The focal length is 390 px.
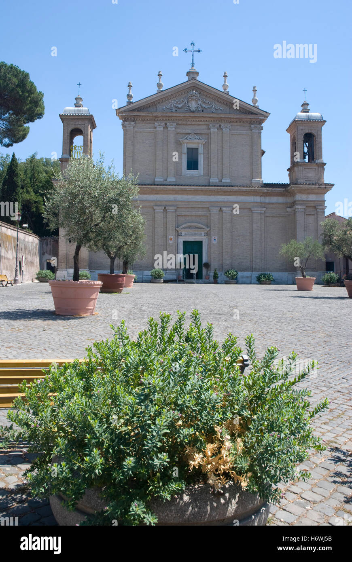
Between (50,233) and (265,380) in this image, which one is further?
(50,233)

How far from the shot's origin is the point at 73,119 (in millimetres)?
29609

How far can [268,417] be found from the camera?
200 centimetres

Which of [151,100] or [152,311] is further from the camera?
[151,100]

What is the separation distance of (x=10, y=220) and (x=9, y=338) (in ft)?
110

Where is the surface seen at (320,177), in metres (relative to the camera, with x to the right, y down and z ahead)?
(11.22, -8.07, 30.39)

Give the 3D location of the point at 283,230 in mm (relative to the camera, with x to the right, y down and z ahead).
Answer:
(8567, -4035, 31047)

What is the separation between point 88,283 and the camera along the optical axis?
10.1 metres

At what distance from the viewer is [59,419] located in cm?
203

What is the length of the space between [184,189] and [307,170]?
9757 mm

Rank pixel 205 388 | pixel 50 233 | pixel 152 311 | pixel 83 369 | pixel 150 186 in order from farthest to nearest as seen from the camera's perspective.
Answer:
pixel 50 233
pixel 150 186
pixel 152 311
pixel 83 369
pixel 205 388

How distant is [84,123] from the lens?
97.4ft

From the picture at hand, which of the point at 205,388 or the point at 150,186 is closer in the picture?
the point at 205,388

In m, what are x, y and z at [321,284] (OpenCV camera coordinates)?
(10.88, 0.26, 29.14)

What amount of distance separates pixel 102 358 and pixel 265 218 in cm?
2995

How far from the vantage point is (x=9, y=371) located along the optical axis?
12.6 feet

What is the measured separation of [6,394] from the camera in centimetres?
373

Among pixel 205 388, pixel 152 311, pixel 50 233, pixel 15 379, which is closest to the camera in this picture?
pixel 205 388

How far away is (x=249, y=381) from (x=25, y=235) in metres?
29.2

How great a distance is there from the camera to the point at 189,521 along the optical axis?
182 cm

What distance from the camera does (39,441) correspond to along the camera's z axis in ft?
7.16

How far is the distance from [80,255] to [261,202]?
14461 mm
